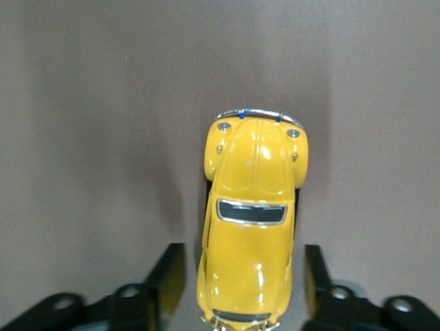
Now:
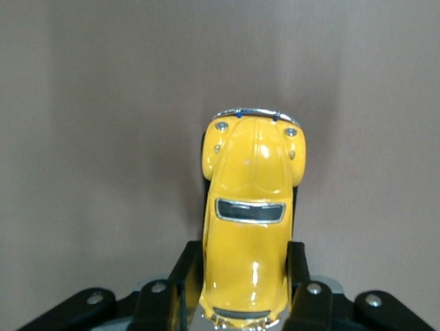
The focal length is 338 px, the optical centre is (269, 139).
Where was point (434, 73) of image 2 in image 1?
[425, 101]
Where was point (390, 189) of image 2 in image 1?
[392, 217]
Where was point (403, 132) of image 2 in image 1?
[399, 161]
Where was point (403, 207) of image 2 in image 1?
[406, 234]
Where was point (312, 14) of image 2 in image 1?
[299, 55]
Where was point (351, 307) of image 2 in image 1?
on the gripper
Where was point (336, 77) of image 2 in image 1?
[328, 114]
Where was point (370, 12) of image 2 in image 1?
[356, 48]
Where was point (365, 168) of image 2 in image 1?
[366, 200]
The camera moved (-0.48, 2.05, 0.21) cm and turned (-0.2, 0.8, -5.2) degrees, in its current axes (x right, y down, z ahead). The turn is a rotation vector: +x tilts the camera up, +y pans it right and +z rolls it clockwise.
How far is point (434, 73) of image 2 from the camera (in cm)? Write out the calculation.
In image 1: (425, 101)
Lens distortion: small
With the camera's turn undone = (425, 101) rotated by (0.2, -0.8, 5.2) degrees = (422, 114)
Disparity in y = 114 - 73 = 41 px
Pixels from centre = 114 - 139 = -25 px
Depth = (focal length · move down - pixels from centre · move ahead) / disparity = (338 · 2.05 - (-25) · 0.21) / 41 = (692.9 - (-5.25)) / 41 = 698.15 / 41 = 17.0 cm
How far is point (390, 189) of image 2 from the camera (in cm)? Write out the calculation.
In image 1: (392, 217)
Lens distortion: small
With the camera's turn undone = (392, 217) rotated by (0.2, -0.8, 5.2) degrees = (379, 226)
Disparity in y = 226 - 189 = 37 px
Pixels from centre = 226 - 139 = 87 px
Depth = (focal length · move down - pixels from centre · move ahead) / disparity = (338 · 2.05 - 87 · 0.21) / 37 = (692.9 - 18.27) / 37 = 674.63 / 37 = 18.2 cm
